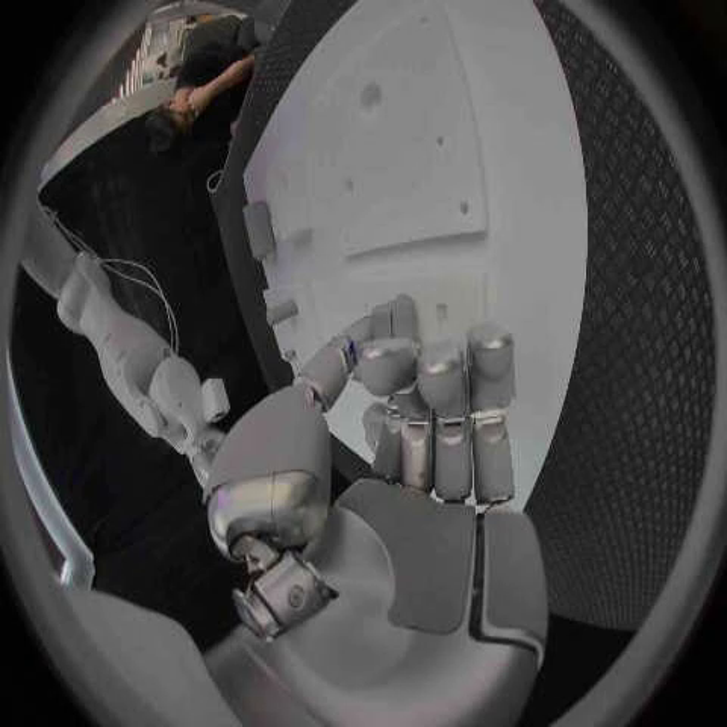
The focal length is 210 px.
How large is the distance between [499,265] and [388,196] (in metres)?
0.072

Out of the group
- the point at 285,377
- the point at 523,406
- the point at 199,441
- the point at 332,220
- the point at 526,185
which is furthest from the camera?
the point at 285,377

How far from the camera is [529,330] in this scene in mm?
91

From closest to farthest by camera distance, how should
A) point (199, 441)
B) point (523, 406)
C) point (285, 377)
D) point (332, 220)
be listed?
point (523, 406), point (332, 220), point (199, 441), point (285, 377)

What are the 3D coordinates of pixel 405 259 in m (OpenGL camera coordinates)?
(0.025, 0.056, -0.128)

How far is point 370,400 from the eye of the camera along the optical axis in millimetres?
223

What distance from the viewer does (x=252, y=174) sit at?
222 mm

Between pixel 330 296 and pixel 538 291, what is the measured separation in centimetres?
17.0

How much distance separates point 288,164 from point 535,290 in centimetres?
20.7

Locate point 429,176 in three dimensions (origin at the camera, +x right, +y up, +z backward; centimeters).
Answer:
(3.3, 8.0, -9.0)

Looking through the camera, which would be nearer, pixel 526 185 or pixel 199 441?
pixel 526 185

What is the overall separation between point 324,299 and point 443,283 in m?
0.129

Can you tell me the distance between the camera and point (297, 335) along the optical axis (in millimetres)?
264

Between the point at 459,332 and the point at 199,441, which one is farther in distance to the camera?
the point at 199,441

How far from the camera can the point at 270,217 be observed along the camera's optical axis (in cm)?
21.9

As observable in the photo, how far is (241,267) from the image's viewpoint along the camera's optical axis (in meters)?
0.400

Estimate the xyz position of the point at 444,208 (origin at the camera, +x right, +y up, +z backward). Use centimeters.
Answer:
(4.0, 6.6, -9.2)

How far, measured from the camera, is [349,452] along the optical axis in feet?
1.120

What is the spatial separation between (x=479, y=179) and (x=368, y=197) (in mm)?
71

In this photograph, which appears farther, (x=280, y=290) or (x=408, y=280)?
(x=280, y=290)

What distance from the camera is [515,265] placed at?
85 mm

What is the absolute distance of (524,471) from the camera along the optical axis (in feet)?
0.391

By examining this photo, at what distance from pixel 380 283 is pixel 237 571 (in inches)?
35.51
